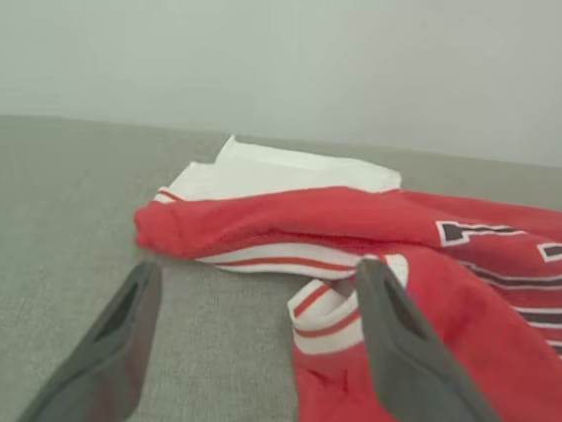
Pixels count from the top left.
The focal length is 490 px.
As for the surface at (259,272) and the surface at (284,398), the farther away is the surface at (259,272).
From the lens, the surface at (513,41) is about fifty-seven centimetres away.
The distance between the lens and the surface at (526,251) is twenty-one centimetres.
